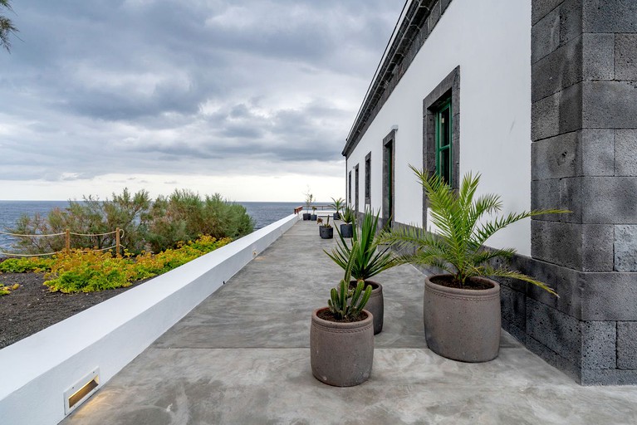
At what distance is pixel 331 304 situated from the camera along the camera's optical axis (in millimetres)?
2805

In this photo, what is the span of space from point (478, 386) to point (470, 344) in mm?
416

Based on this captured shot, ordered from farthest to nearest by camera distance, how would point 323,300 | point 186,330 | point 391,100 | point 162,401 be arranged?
point 391,100
point 323,300
point 186,330
point 162,401

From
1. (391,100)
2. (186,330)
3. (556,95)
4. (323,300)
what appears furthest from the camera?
(391,100)

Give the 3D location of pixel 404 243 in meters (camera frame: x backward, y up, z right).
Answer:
(-3.60, -0.32, 0.87)

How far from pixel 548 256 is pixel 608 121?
114 centimetres

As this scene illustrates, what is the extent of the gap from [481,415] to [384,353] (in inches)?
40.3

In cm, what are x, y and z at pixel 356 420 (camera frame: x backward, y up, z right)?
(-220, -130, 24)

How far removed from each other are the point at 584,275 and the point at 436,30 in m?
4.98

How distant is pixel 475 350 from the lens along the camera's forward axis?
2.98m

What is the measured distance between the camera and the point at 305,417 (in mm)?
2221

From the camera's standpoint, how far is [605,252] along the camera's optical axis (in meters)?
2.65

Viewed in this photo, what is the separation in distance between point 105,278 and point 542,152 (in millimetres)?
6474

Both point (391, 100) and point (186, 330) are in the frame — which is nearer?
point (186, 330)

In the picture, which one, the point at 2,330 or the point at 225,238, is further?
the point at 225,238

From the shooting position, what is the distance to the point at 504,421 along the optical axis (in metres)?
2.20

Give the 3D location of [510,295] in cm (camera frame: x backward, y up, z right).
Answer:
(-360, -85, 196)

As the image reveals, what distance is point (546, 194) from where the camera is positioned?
3.05 m

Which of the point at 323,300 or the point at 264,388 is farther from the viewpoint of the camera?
the point at 323,300

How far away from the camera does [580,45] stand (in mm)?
2672

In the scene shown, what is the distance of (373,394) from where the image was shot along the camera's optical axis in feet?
8.16

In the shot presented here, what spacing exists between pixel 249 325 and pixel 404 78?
22.6 feet

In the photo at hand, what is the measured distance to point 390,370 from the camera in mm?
2854
